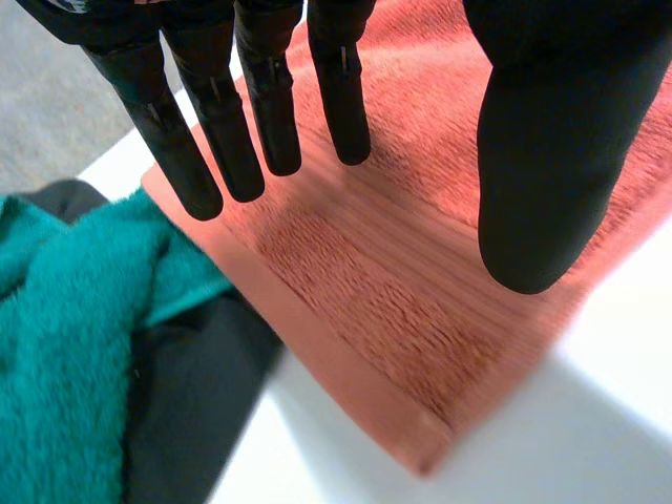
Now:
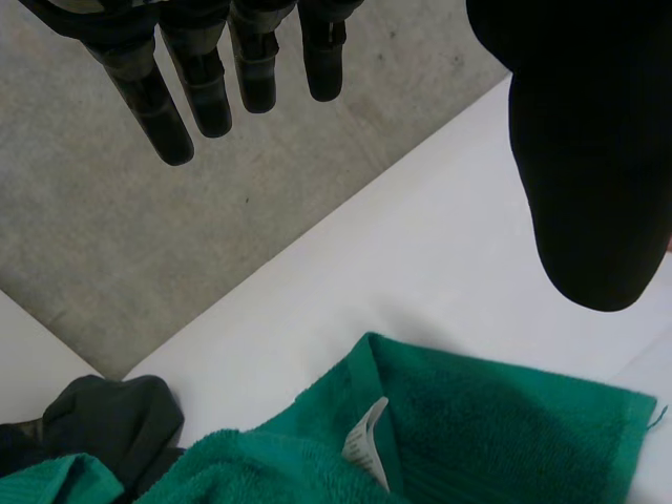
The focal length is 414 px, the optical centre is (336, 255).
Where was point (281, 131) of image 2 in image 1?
out of view
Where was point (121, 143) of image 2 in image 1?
out of view
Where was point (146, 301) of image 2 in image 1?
[33, 138]
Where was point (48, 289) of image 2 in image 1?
out of view
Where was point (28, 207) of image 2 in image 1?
out of view
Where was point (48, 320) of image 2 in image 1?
out of view
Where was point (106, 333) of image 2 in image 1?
out of view
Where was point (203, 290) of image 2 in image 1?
[101, 127]
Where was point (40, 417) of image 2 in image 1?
out of view
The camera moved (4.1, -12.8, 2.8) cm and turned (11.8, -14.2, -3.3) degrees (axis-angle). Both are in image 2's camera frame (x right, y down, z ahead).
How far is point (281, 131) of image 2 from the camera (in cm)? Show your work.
Same point in image 1: out of view, so can't triangulate
Depth by eye ≈ 64.5 cm
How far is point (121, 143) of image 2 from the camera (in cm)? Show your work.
Same point in image 1: out of view, so can't triangulate
Depth by eye ≈ 59.1 cm
